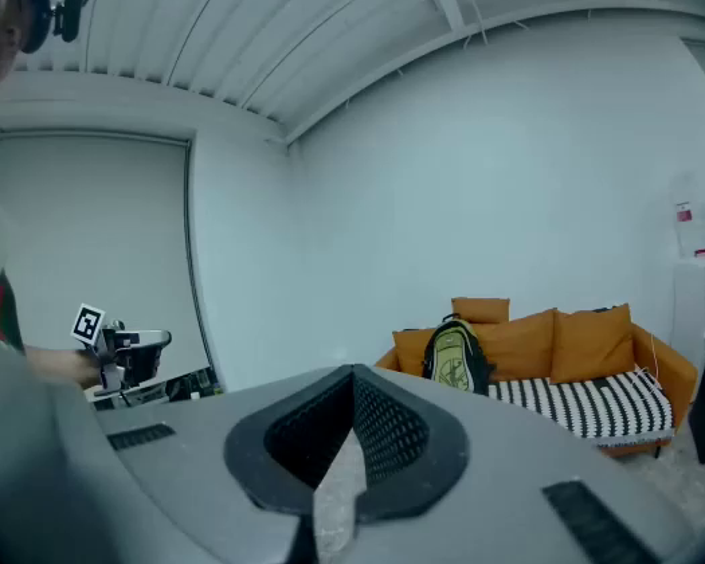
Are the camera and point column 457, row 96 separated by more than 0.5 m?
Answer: yes
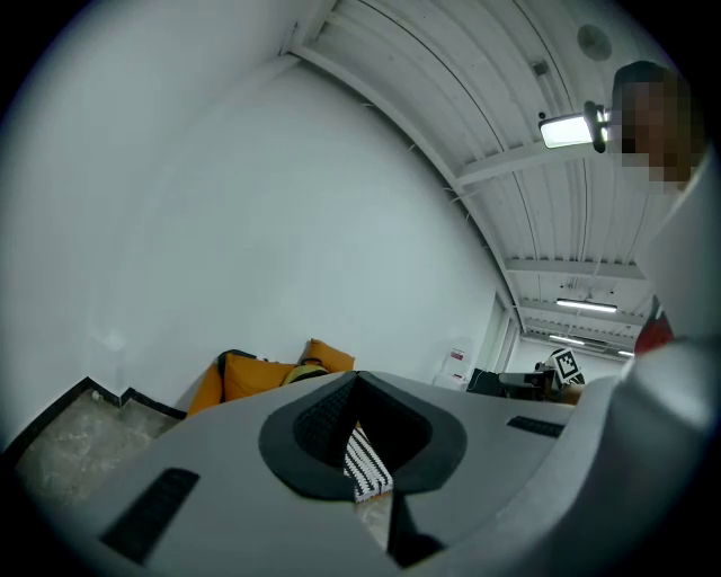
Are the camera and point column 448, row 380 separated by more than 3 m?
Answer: no
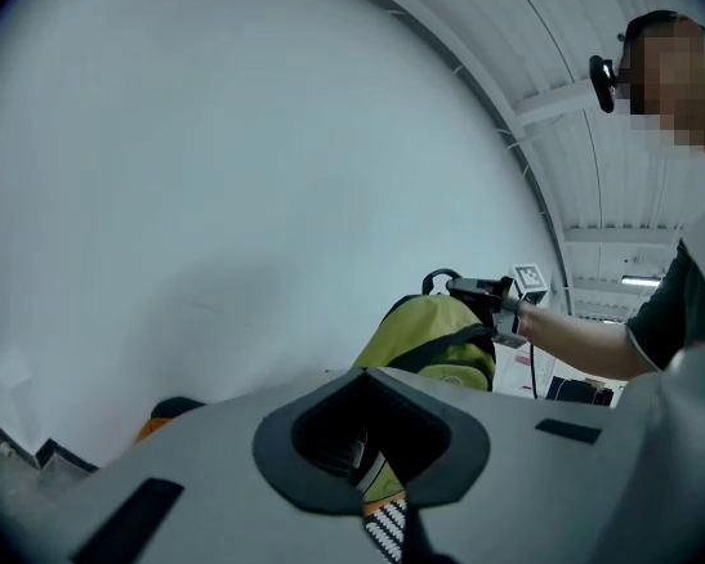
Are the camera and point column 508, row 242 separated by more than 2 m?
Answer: no
